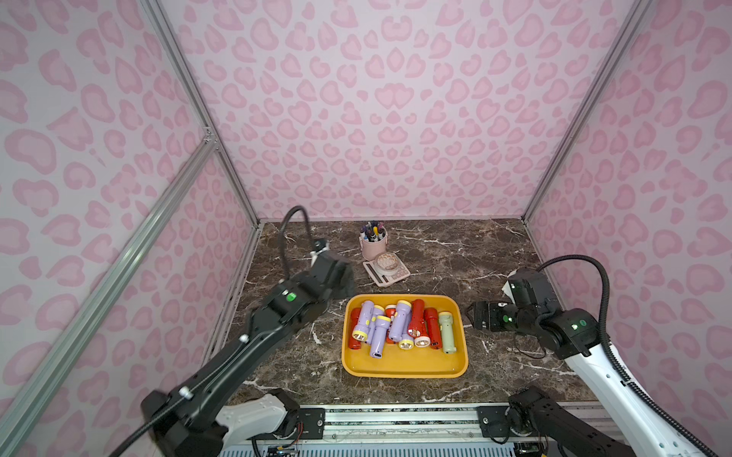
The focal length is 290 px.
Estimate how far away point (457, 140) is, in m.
1.003
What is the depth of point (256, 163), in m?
1.058
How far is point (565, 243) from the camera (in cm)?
104.5
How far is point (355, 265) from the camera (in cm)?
107.6
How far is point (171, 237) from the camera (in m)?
0.793
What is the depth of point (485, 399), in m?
0.789
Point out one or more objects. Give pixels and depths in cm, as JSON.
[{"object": "pink metal pen bucket", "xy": [372, 251], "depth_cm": 106.6}]
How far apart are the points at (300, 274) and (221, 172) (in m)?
0.613
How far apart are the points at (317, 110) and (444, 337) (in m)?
0.819
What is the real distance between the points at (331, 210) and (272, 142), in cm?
36.4
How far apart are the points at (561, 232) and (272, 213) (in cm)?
116.4
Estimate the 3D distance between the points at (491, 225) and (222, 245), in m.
1.070
